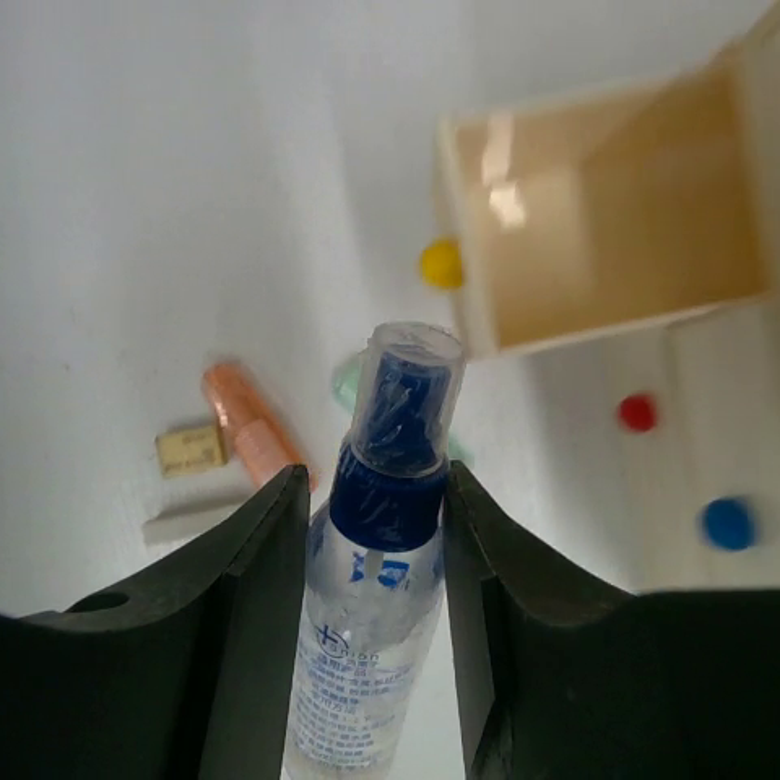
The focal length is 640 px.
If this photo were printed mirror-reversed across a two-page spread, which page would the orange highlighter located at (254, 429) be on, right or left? right
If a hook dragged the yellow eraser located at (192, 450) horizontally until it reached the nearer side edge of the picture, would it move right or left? left
